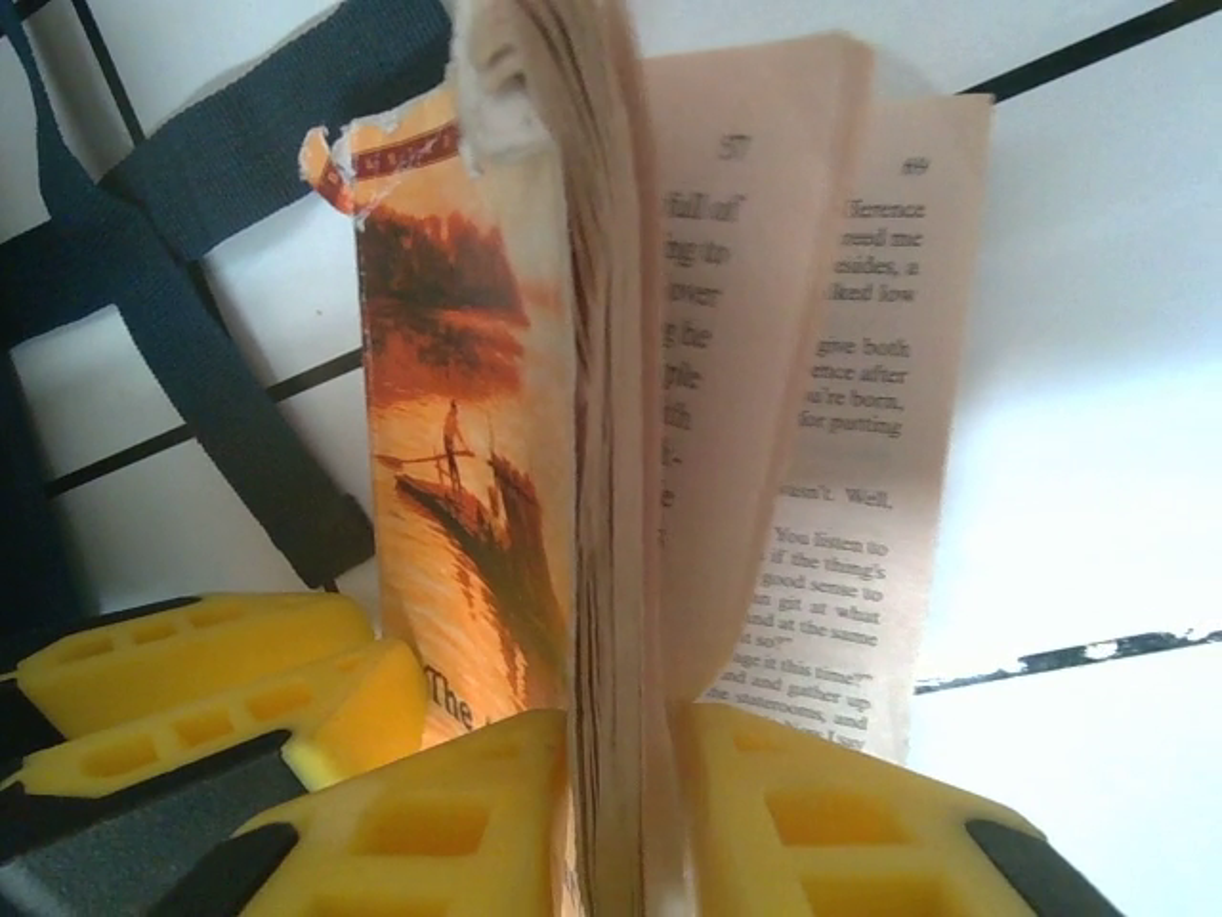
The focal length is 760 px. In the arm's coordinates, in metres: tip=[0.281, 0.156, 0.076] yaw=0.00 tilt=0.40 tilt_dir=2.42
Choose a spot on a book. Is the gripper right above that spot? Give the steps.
Book: pixel (711, 425)
Spot straight below the gripper: (708, 593)
Offset right in the image: about 0.001 m
Offset up in the image: about 0.031 m
Image right, in the arm's axes = (cos(yaw), sin(yaw)) = (cos(0.00), sin(0.00)) = (1.000, 0.000)
Image up, in the arm's axes = (-sin(yaw), cos(yaw)) = (0.000, 1.000)
Move = offset right * image right + offset up * image up = 0.001 * (1.000, 0.000) + 0.031 * (0.000, 1.000) = (0.001, 0.031) m
New position = tip + move = (0.281, 0.156) + (0.001, 0.031) = (0.282, 0.187) m
Length of the move = sqrt(0.001^2 + 0.031^2) = 0.031 m
Lined up (within 0.02 m)? 0.031 >= 0.02, so no
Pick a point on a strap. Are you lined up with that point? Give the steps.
Strap: pixel (316, 524)
Spot straight below the gripper: (708, 593)
Offset right in the image: about -0.095 m
Offset up in the image: about 0.004 m
Image right, in the arm's axes = (cos(yaw), sin(yaw)) = (cos(0.00), sin(0.00)) = (1.000, 0.000)
Image up, in the arm's axes = (-sin(yaw), cos(yaw)) = (0.000, 1.000)
Move = offset right * image right + offset up * image up = -0.095 * (1.000, 0.000) + 0.004 * (0.000, 1.000) = (-0.095, 0.004) m
New position = tip + move = (0.281, 0.156) + (-0.095, 0.004) = (0.186, 0.160) m
Length of the move = sqrt((-0.095)^2 + 0.004^2) = 0.095 m
Lined up (within 0.02 m)? 0.095 >= 0.02, so no
